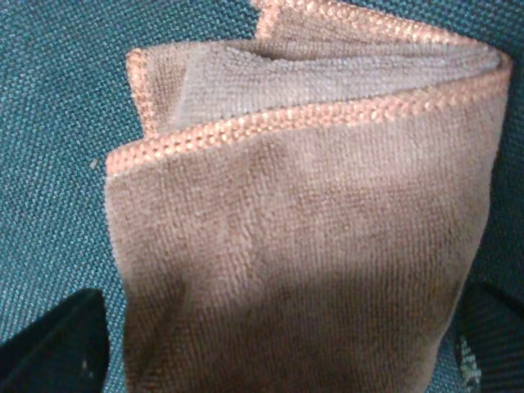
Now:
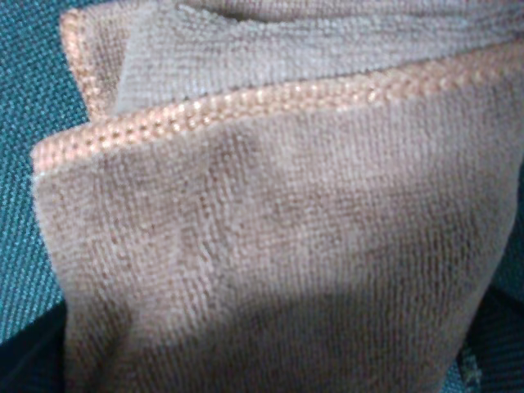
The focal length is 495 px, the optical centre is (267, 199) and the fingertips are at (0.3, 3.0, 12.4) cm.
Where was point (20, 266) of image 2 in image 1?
[73, 262]
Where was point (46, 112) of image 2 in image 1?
[106, 131]
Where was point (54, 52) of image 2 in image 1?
[117, 82]
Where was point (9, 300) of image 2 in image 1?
[60, 293]
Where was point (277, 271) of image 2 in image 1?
[300, 250]
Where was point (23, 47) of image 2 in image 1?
[91, 78]
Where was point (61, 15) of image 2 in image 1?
[126, 53]
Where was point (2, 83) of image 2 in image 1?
[72, 107]
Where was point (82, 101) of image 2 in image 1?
[137, 122]
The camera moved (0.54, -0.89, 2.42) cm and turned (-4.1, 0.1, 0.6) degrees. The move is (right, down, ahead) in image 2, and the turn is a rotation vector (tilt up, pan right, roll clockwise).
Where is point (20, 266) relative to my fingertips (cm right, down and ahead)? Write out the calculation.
Same point in image 1: (73, 262)
Lens distortion: small
Corrected for the turn = (73, 262) rotated by (4.1, -0.1, -0.6) degrees = (74, 228)
Shift in x = 74 - 20 = 54 px
Pixels from centre = 74 - 267 = -193 px
Depth = (focal length · move right - pixels from centre · move ahead) / shift = (495 · 0.54 - (-193) · 2.42) / 54 = (267.3 - (-467.06)) / 54 = 734.36 / 54 = 13.6 cm
Right of the camera = (x - centre x) · depth / focal length = (20 - 267) · 13.6 / 495 = -6.8 cm
Down from the camera = (y - centre y) · depth / focal length = (266 - 199) · 13.6 / 495 = 1.8 cm
From the fingertips = (right, down, depth) - fingertips = (-6.8, 1.8, 13.6) - (0.3, 3.0, 12.4) = (-7.1, -1.2, 1.2) cm
If I closed now, would that point be between the fingertips? no
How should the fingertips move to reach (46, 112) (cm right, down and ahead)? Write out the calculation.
Same point in image 1: (106, 131)
Lens distortion: small
Corrected for the turn = (106, 131) rotated by (4.1, -0.1, -0.6) degrees = (102, 96)
Shift in x = 102 - 46 = 56 px
Pixels from centre = 102 - 267 = -165 px
Depth = (focal length · move right - pixels from centre · move ahead) / shift = (495 · 0.54 - (-165) · 2.42) / 56 = (267.3 - (-399.3)) / 56 = 666.6 / 56 = 11.9 cm
Right of the camera = (x - centre x) · depth / focal length = (46 - 267) · 11.9 / 495 = -5.3 cm
Down from the camera = (y - centre y) · depth / focal length = (112 - 199) · 11.9 / 495 = -2.1 cm
From the fingertips = (right, down, depth) - fingertips = (-5.3, -2.1, 11.9) - (0.3, 3.0, 12.4) = (-5.6, -5.1, -0.5) cm
If I closed now, would that point be between the fingertips? no
